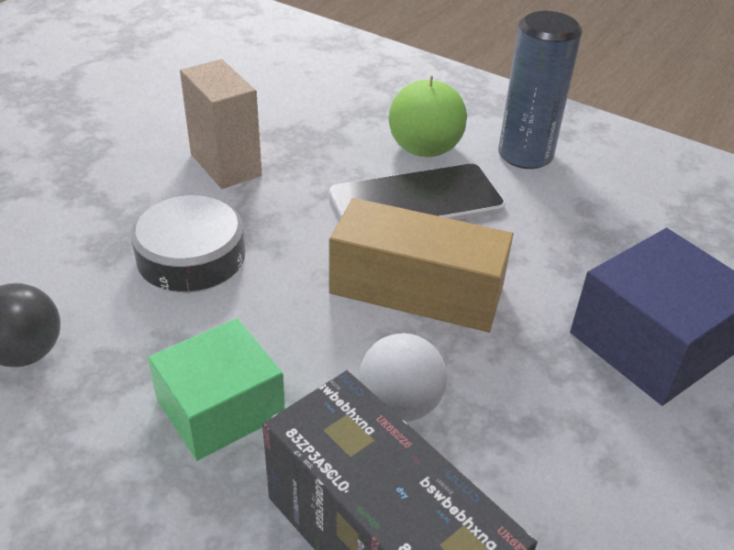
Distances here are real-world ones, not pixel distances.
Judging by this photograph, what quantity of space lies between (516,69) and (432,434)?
13.54 inches

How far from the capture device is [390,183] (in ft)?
2.357

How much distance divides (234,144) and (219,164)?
2.2 cm

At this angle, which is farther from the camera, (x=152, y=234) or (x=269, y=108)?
(x=269, y=108)

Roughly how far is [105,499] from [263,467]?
0.095 metres

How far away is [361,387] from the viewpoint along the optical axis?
45.9 centimetres

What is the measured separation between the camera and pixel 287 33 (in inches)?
37.34

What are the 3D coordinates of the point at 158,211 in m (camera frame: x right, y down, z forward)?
(-0.163, -0.050, 0.635)

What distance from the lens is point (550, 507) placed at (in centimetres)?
49.0

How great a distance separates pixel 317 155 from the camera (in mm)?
762

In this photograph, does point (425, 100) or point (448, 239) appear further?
point (425, 100)

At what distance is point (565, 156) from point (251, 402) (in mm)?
423

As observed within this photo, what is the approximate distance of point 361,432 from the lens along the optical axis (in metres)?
0.435

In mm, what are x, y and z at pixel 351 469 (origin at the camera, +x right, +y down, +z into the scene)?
(-8, 100, 418)

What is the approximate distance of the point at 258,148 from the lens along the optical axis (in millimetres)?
713

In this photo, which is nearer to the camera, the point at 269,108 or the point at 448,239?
the point at 448,239

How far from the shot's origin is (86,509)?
1.571ft

